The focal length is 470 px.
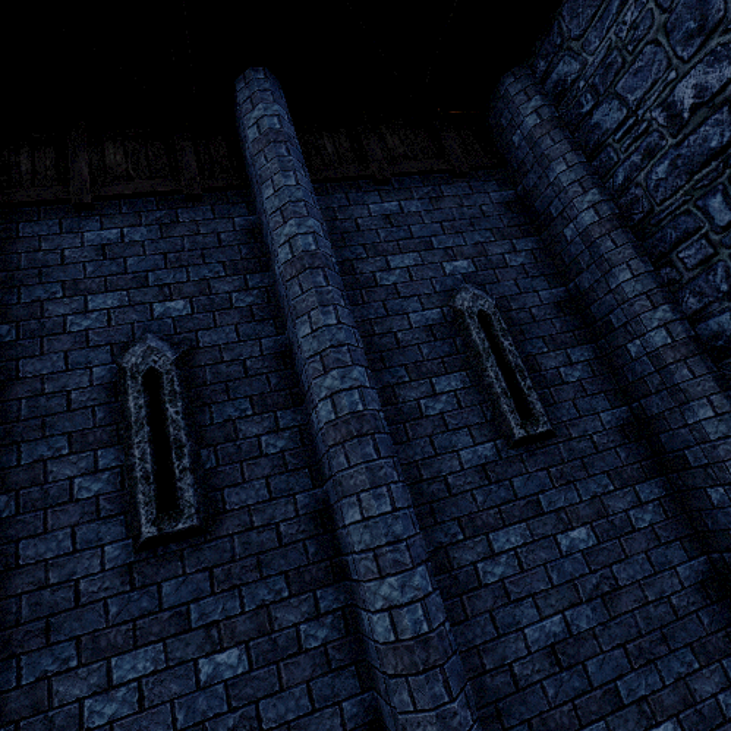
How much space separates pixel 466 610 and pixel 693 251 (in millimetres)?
3884

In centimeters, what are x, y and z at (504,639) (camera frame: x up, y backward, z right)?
(-221, -404, 112)

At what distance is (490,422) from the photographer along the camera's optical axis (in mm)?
4752

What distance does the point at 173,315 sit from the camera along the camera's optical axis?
4.44m

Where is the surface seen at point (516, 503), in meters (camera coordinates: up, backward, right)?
(-1.25, -4.50, 1.38)

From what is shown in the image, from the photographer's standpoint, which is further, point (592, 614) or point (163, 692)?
point (592, 614)

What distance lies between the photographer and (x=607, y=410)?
201 inches

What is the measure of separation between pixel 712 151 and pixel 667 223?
2.38 ft

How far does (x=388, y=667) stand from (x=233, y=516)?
1602mm

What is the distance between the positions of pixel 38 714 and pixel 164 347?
8.84 feet

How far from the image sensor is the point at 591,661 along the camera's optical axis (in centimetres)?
414

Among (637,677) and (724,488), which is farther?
(724,488)

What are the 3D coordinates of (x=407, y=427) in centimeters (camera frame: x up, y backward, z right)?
(-57, -454, 39)

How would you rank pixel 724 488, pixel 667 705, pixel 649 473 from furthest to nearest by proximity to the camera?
1. pixel 649 473
2. pixel 724 488
3. pixel 667 705

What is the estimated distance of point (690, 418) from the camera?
4.60 m

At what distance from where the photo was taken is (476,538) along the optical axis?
4.30 meters

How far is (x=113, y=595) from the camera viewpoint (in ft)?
11.6

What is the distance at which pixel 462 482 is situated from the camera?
4.46 m

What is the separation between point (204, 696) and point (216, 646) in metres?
0.30

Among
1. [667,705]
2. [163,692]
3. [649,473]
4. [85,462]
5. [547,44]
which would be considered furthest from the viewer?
[547,44]

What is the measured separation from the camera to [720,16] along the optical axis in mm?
3849

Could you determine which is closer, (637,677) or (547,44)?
(637,677)

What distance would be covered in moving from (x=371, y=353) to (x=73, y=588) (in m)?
3.09
